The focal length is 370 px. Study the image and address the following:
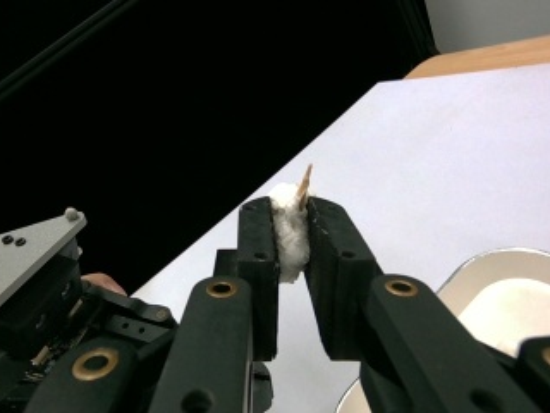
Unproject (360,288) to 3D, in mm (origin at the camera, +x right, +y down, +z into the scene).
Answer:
(17, 17, 77)

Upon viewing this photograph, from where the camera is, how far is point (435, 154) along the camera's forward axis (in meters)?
0.351

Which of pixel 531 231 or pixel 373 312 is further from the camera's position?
pixel 531 231

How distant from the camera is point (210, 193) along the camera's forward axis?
4.115 feet

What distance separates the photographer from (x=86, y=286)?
0.198 metres

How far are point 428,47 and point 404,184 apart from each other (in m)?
1.233

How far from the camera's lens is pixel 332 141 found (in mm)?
504

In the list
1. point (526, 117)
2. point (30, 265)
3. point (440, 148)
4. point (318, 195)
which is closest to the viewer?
point (30, 265)

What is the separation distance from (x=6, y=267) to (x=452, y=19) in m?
1.455

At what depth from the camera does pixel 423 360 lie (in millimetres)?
52

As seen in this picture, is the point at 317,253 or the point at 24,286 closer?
the point at 317,253

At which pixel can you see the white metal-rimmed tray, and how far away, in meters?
[511, 262], 0.209 meters

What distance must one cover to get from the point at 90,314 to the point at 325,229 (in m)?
0.158

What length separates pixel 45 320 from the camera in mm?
163

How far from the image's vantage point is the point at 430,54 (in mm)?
1364

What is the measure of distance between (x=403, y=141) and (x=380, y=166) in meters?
0.039

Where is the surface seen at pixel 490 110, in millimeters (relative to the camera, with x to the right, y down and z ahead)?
(199, -88, 354)

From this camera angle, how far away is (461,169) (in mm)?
315
